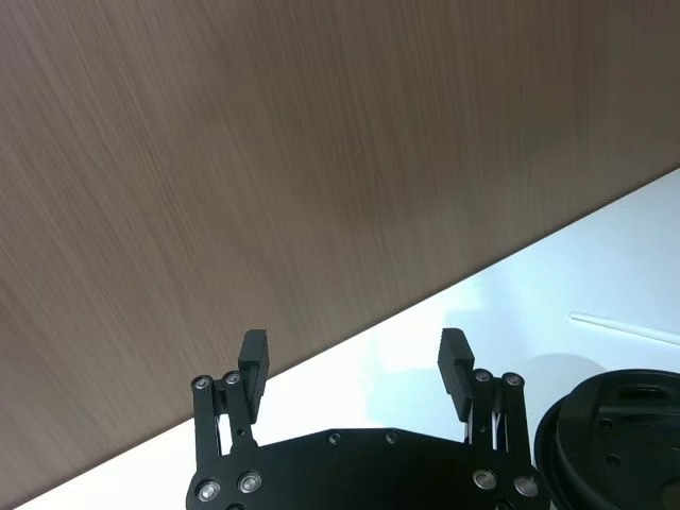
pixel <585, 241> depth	19 in
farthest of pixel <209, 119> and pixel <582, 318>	pixel <582, 318>
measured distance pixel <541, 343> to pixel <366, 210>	8 in
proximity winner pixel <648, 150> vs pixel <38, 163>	pixel <38, 163>
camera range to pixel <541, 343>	14 in
